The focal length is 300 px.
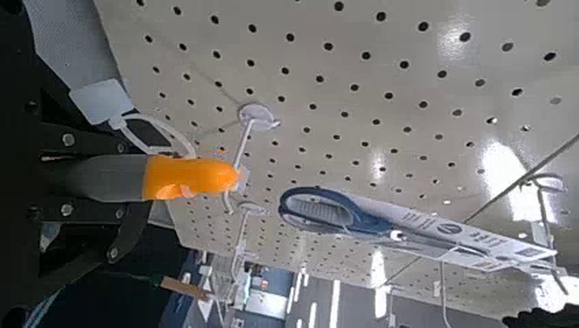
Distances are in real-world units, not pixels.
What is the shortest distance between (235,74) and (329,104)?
85mm

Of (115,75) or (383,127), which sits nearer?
(383,127)

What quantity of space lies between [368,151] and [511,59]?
5.20 inches

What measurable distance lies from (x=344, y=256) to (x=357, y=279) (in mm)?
104

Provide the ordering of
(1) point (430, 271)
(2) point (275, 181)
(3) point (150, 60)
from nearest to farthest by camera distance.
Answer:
(3) point (150, 60)
(2) point (275, 181)
(1) point (430, 271)

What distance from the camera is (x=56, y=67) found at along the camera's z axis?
32.5 cm

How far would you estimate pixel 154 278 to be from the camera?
0.51 m

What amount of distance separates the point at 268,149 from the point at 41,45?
0.26 m

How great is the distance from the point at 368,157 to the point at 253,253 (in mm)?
338

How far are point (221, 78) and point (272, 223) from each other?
0.25m

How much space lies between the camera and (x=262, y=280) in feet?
12.66

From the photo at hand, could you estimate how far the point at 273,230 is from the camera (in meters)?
0.47

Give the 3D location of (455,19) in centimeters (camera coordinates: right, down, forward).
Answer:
(10.5, -9.5, 18.9)

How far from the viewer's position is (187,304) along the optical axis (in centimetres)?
191.4

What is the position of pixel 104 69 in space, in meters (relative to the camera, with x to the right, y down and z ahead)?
(-0.199, -0.105, 0.313)

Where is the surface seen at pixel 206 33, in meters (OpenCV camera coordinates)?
(-0.065, -0.104, 0.228)

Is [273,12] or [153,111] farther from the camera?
[153,111]

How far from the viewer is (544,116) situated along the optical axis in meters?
0.23

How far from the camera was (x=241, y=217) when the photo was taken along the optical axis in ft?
1.49

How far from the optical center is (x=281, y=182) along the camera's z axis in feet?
1.18

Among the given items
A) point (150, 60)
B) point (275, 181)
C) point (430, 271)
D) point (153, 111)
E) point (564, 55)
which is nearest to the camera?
point (564, 55)

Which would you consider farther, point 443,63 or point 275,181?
point 275,181

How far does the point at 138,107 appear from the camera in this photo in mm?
307
